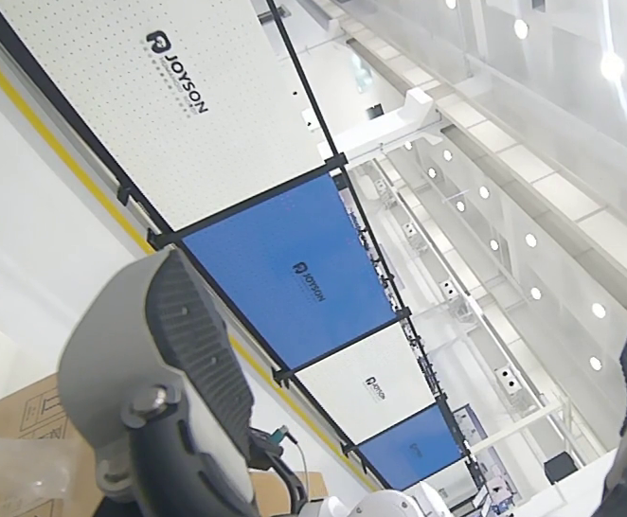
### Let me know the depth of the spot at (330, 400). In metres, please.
Close to 4.236 m.

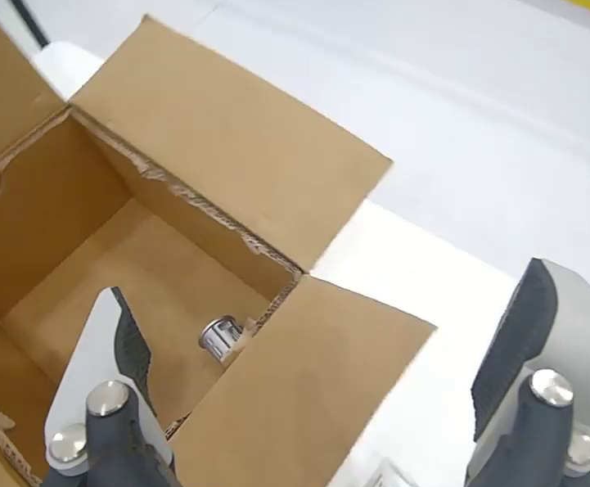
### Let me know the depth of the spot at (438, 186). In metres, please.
Close to 1.219 m.

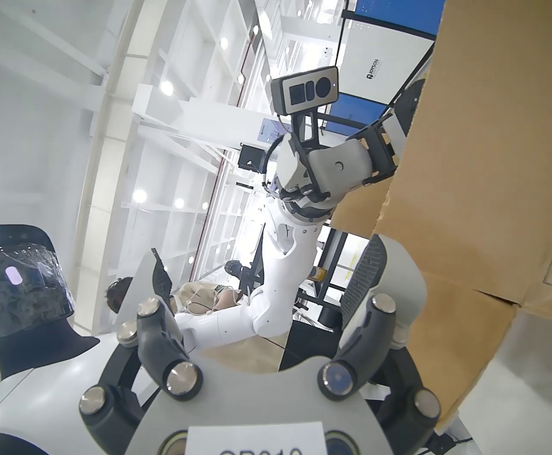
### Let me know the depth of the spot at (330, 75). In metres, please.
Close to 0.209 m.

